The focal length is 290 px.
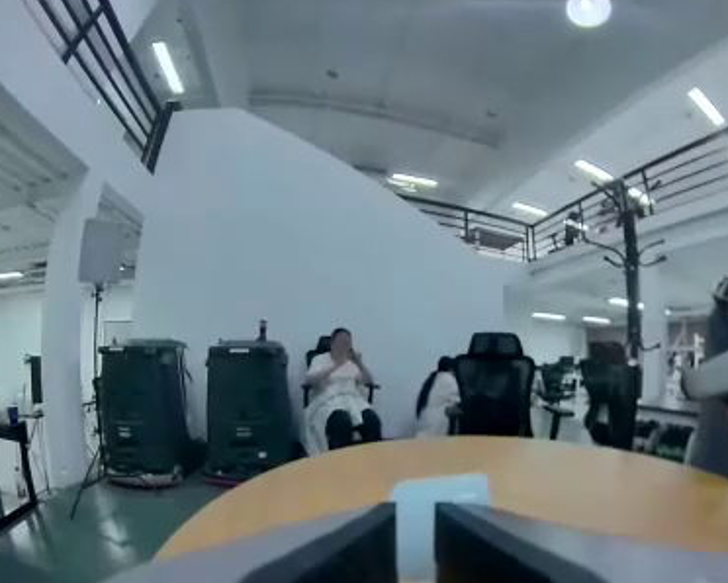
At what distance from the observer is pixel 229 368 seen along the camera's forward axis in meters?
1.794

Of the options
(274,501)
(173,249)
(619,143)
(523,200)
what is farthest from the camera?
(523,200)

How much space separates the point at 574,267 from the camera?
3566mm

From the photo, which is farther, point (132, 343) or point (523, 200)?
point (523, 200)

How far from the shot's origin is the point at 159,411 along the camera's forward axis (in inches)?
63.53

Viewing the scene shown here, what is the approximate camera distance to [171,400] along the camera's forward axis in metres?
1.738

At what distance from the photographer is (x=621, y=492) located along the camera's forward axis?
0.309 m

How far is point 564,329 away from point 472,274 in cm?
421.6

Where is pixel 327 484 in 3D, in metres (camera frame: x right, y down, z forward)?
(-0.075, 0.346, 0.463)

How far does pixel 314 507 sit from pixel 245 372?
1588 mm

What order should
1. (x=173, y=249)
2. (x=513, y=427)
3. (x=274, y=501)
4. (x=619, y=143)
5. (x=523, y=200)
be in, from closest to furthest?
(x=274, y=501)
(x=513, y=427)
(x=173, y=249)
(x=619, y=143)
(x=523, y=200)

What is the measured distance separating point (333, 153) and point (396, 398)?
535.6cm

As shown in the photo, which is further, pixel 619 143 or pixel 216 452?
pixel 619 143

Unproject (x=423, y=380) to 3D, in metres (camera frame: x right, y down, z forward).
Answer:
(0.557, 0.827, 2.632)

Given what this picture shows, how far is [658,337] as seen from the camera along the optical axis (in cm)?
215.7

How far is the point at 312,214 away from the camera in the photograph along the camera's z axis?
273.2 cm

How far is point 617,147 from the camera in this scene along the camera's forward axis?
4.186m

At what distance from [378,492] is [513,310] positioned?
571.5cm

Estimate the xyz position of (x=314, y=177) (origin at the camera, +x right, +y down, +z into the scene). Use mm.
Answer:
(-472, -1080, 2807)

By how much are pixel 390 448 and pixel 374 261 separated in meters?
2.226

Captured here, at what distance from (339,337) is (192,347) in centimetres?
124.1

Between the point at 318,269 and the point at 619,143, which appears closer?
the point at 318,269

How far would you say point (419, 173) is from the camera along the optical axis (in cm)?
634.5
